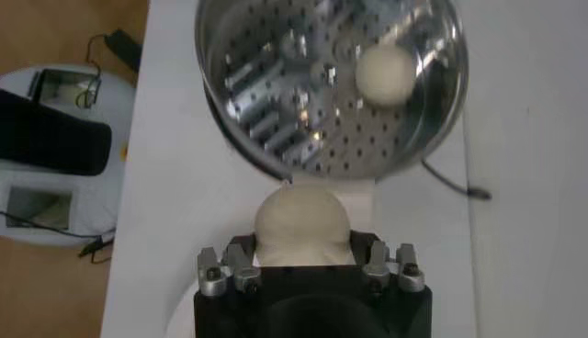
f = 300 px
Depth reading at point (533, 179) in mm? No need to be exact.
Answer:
564 millimetres.
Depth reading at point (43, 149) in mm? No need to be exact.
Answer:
796 millimetres.
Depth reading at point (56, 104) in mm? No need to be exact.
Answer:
1030 millimetres.
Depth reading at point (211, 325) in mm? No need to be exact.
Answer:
129 millimetres.
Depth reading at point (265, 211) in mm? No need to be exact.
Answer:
231 millimetres.
